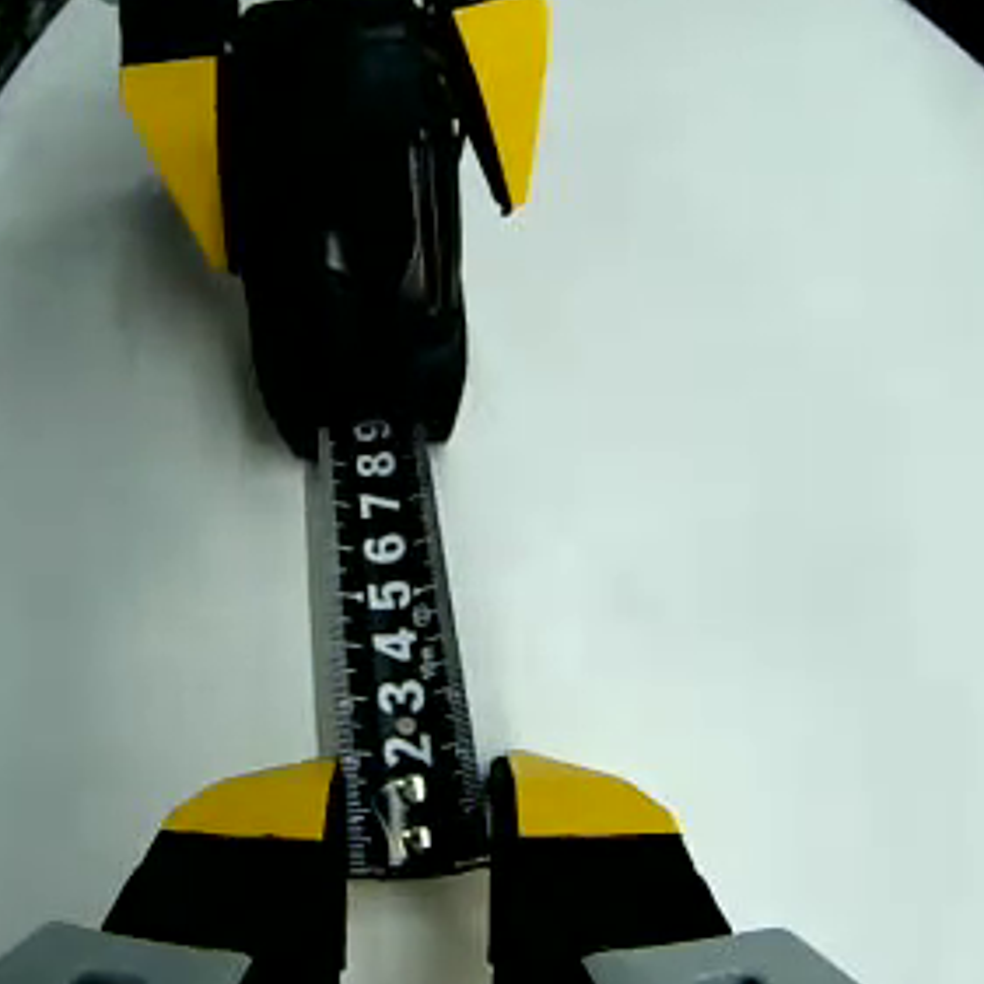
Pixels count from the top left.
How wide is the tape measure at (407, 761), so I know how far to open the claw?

2.2 cm

